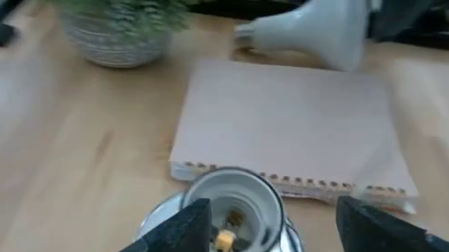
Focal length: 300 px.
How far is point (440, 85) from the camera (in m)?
0.32
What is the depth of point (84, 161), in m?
0.19
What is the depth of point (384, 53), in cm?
34.5
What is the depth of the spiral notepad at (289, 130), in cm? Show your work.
Real span: about 18.3 cm
Edges: (180, 116), (399, 145)
Span in pixels = sqrt((399 - 180)^2 + (145 - 116)^2) = 221 px
Depth = focal length * real span / span in pixels = 300 * 18.3 / 221 = 24.8 cm
